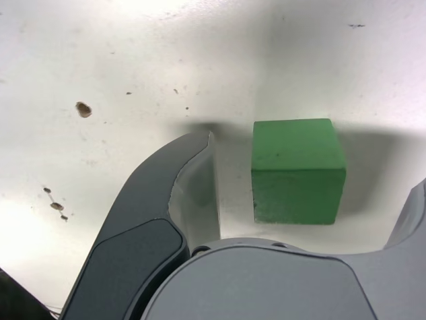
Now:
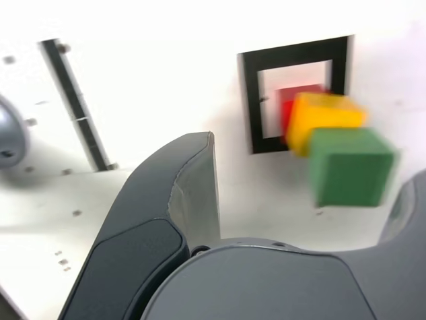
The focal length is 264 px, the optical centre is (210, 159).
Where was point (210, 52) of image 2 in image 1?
out of view
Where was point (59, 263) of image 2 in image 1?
[48, 207]
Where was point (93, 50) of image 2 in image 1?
out of view
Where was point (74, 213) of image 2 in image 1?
[75, 111]
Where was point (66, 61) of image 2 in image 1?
out of view
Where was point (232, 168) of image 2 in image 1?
out of view
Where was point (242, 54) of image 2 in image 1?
out of view
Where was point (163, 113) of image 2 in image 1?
out of view
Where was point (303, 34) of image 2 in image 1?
out of view
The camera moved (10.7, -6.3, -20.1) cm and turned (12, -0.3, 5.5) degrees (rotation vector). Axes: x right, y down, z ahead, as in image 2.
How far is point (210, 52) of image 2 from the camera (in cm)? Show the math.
Same point in image 1: out of view, so can't triangulate
Depth ~ 24.5 cm
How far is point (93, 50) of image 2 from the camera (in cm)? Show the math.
Same point in image 1: out of view, so can't triangulate
Depth ~ 25.4 cm
